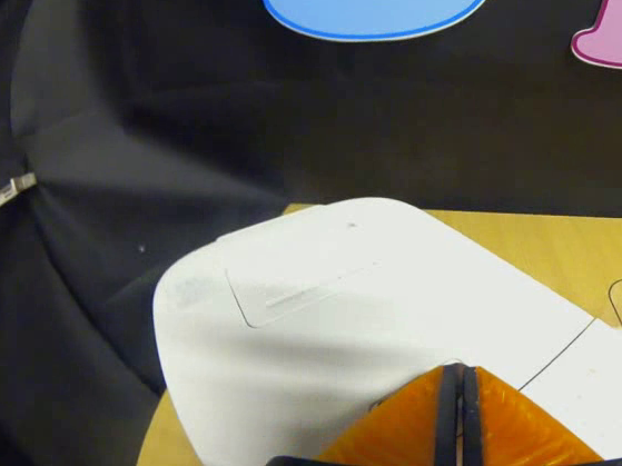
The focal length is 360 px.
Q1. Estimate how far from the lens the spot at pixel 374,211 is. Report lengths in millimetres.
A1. 289 millimetres

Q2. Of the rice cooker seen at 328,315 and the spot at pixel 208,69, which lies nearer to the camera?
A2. the rice cooker seen at 328,315

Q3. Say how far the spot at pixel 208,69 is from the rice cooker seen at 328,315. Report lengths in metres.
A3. 0.441 metres

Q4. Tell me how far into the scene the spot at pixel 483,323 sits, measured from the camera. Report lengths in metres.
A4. 0.155 metres

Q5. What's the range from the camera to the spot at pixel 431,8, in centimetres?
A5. 31.2 centimetres

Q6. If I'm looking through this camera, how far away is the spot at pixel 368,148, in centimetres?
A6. 50.2 centimetres

